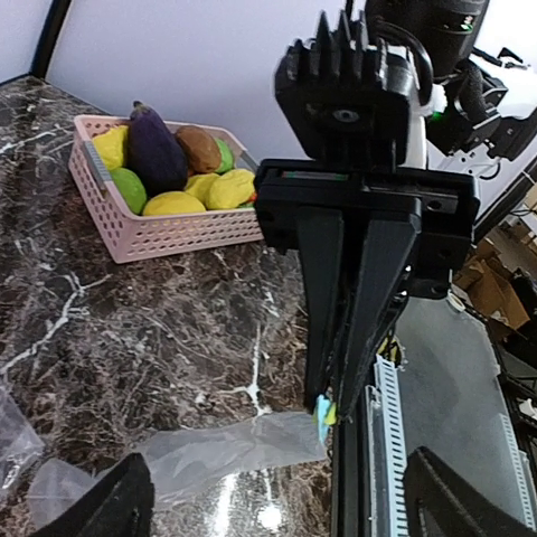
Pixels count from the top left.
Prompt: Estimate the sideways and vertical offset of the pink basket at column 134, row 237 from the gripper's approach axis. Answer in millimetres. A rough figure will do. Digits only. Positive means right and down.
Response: (-153, 44)

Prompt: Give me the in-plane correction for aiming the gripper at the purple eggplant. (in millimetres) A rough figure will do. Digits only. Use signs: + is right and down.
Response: (-150, -31)

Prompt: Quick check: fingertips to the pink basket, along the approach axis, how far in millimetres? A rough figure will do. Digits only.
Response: 320

